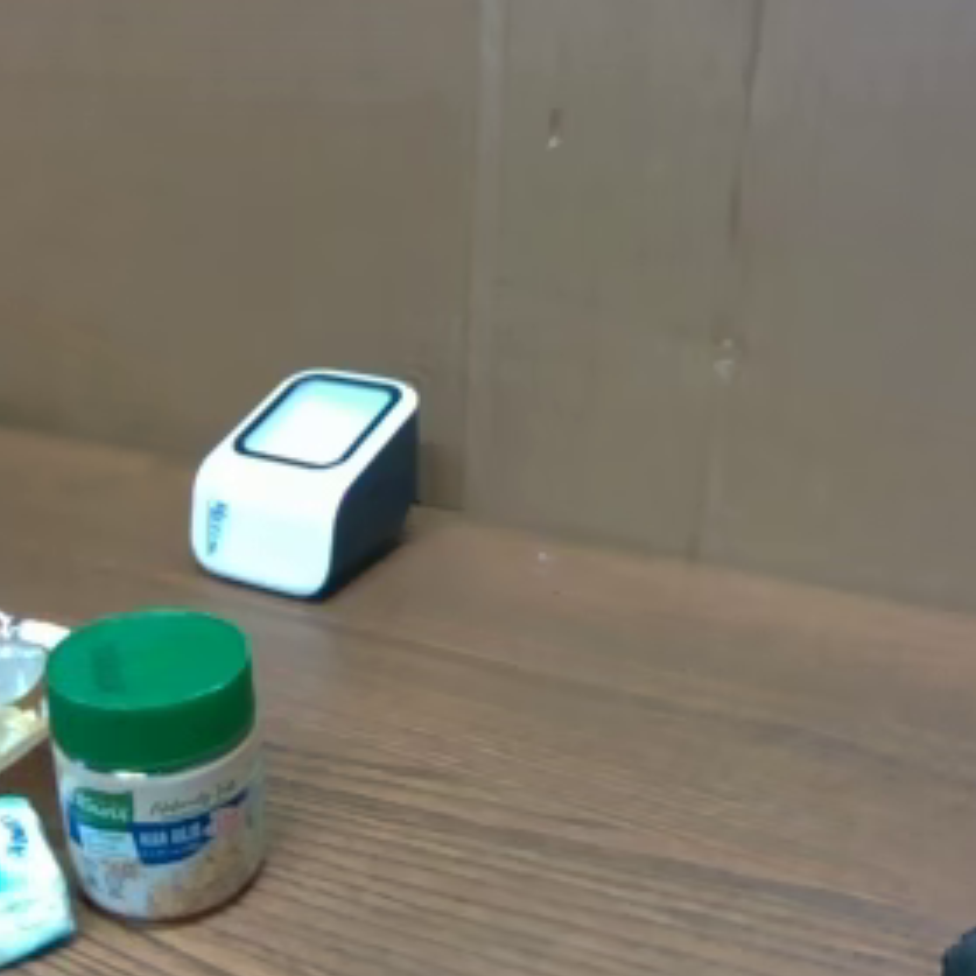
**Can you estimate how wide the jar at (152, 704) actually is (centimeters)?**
6.5cm

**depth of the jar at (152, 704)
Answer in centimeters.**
34.1cm

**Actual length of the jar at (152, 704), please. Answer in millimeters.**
101mm

